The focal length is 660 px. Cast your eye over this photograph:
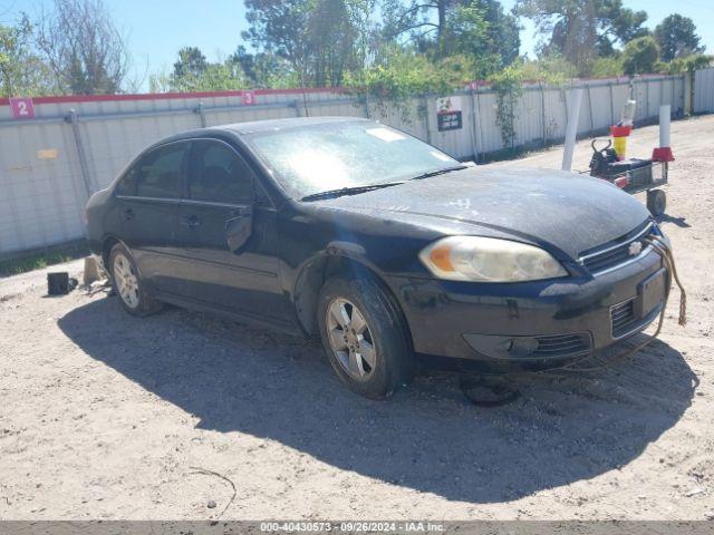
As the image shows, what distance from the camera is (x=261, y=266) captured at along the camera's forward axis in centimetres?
419

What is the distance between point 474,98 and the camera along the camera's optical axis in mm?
18828

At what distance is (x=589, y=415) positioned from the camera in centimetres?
337

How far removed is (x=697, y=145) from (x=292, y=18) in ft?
95.2

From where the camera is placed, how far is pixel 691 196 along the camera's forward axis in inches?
338

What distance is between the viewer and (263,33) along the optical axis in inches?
1740

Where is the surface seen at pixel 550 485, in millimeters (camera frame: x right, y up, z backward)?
(837, -943, -2838)

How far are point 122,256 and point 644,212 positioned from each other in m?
4.31

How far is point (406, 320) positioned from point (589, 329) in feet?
2.95

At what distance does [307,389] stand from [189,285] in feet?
4.89

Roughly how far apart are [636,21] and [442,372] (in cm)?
5878

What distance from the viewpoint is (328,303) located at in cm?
375

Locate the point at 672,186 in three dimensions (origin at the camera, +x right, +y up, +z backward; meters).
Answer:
(4.58, 1.18, -9.54)

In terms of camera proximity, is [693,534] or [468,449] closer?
[693,534]

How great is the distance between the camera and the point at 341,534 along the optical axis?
2656 millimetres

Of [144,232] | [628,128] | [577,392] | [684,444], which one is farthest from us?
[628,128]

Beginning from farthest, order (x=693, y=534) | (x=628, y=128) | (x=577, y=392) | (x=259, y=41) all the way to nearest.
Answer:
(x=259, y=41) → (x=628, y=128) → (x=577, y=392) → (x=693, y=534)

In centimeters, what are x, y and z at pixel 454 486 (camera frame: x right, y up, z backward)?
(43, -97, -290)

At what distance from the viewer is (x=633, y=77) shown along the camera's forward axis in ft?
89.3

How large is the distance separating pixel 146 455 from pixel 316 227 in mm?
1546

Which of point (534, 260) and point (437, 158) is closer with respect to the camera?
point (534, 260)

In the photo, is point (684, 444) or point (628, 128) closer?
point (684, 444)

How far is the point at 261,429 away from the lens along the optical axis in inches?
143
